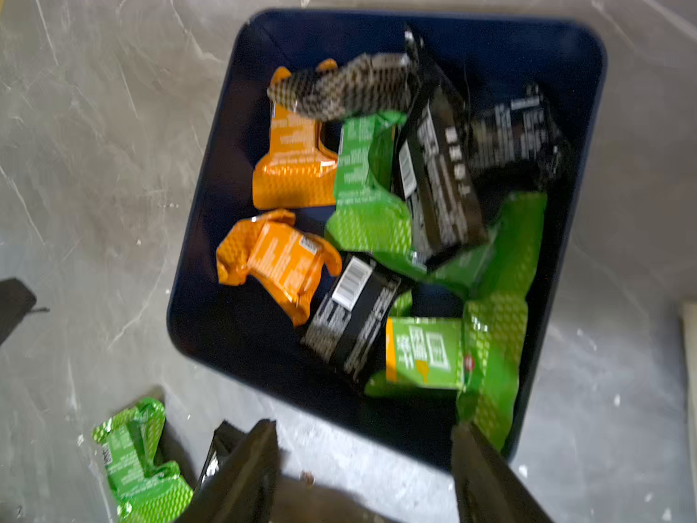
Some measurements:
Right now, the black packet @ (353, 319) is ninety-four millimetres from the gripper tips.
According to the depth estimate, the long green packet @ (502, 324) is one hundred fifty-two millimetres from the camera.
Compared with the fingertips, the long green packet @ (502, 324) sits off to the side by sixty-eight millimetres to the right.
